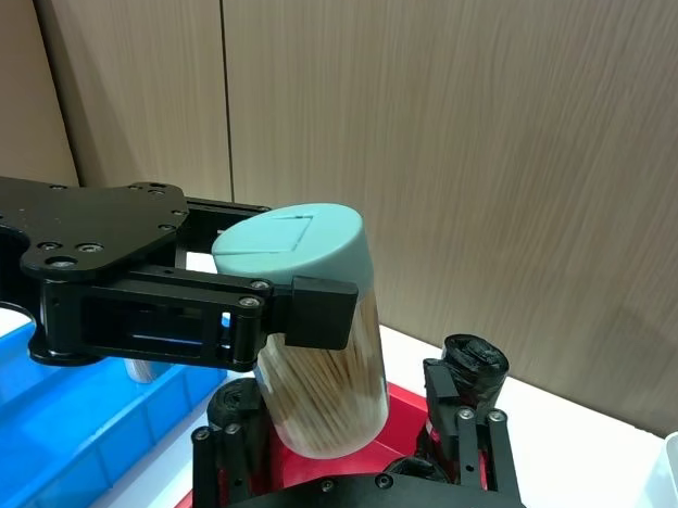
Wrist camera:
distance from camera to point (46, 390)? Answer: I'd say 44.3 centimeters.
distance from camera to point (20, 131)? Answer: I'd say 70.6 centimeters.
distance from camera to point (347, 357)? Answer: I'd say 12.9 centimeters.
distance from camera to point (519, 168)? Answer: I'd say 42.0 centimeters.
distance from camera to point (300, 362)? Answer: I'd say 12.7 centimeters.
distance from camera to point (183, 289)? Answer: I'd say 10.8 centimeters.
